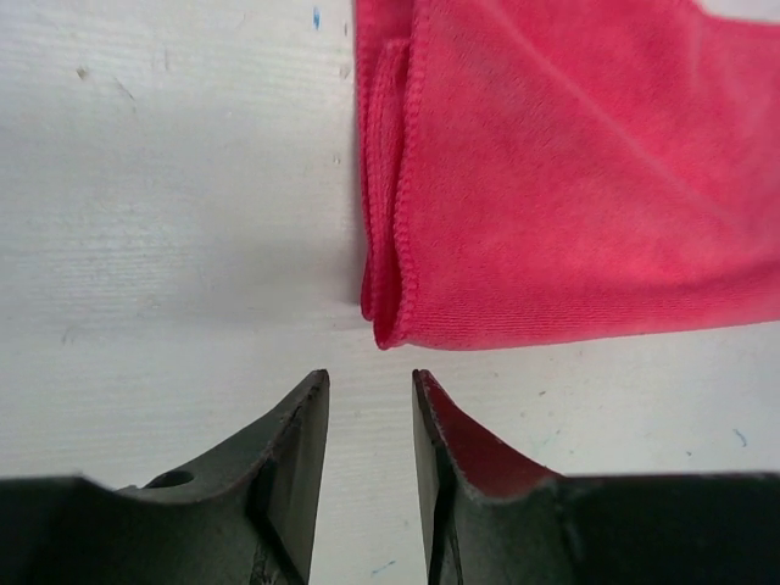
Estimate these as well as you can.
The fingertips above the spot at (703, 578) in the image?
Yes.

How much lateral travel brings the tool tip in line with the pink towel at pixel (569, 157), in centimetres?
8.1 cm to the right.

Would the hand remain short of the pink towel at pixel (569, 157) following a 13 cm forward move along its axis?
No.

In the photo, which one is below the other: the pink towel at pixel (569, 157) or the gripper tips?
The gripper tips.

